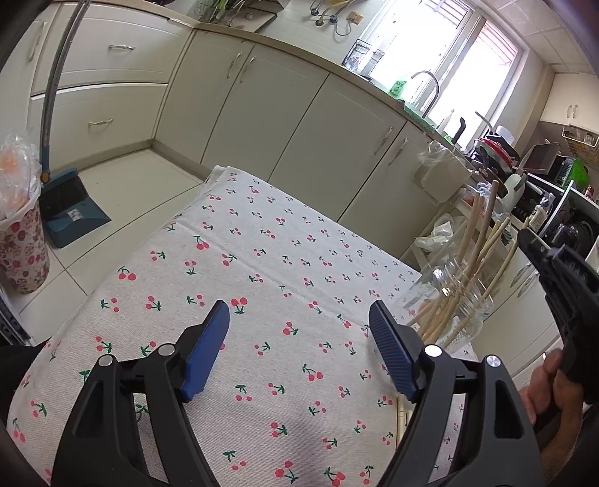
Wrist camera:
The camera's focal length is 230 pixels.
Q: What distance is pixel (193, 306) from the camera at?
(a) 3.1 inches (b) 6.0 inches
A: b
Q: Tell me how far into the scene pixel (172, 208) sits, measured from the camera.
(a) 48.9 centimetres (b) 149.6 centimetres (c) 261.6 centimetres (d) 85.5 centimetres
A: d
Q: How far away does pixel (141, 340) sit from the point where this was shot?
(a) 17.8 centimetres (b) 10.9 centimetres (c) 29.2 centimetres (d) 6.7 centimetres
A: b
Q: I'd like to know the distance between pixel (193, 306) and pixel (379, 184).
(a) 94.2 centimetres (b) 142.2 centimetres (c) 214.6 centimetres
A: a
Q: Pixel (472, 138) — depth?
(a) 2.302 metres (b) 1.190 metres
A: b
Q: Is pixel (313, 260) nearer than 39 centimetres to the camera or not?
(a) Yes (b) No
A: a
